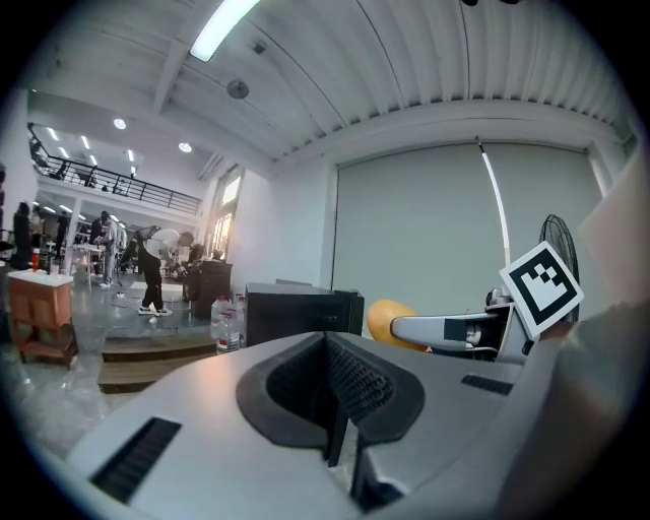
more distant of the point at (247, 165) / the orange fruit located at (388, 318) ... The point at (247, 165)
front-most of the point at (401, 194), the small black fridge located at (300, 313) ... The small black fridge located at (300, 313)
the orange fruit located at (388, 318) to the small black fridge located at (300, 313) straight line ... 0.41 m
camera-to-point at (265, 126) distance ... 1.66 m
